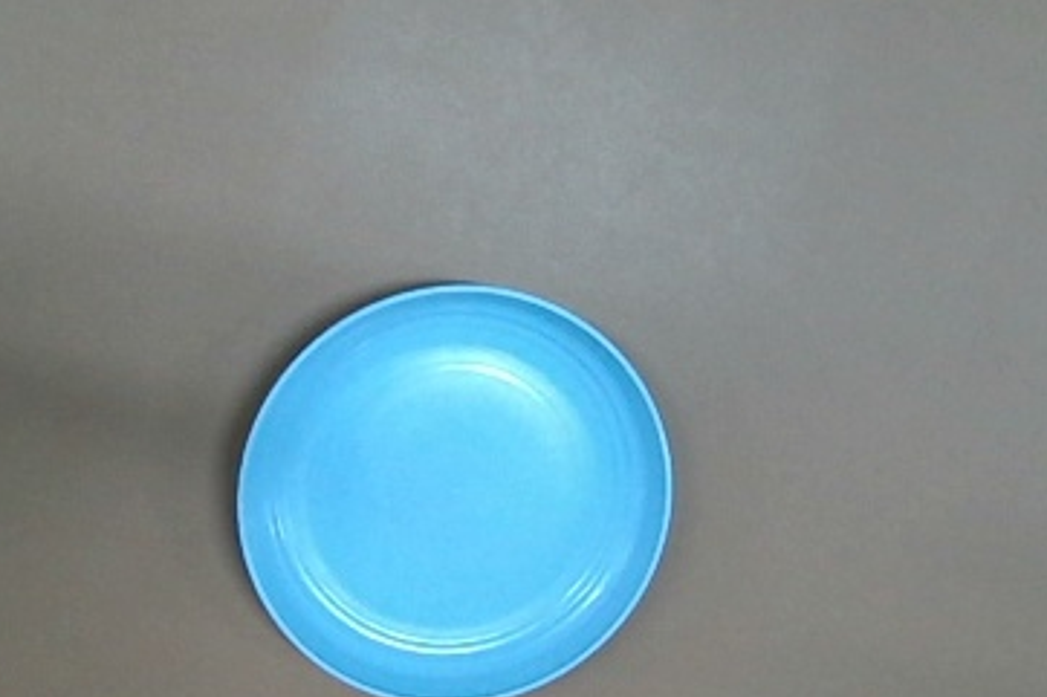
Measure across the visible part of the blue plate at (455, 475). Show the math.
Physical size ~ 19.6 cm
Edges: (238, 495), (669, 495)
Size in the image = 669 - 238 = 431 px
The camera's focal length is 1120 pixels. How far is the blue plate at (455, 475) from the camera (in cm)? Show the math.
Depth = focal length * physical size / size in the image = 1120 * 19.6 / 431 = 50.9 cm
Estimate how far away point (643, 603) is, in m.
0.555
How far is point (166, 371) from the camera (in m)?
0.496
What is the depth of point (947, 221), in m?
0.552
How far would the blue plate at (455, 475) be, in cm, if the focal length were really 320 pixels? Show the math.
Depth = focal length * physical size / size in the image = 320 * 19.6 / 431 = 14.6 cm
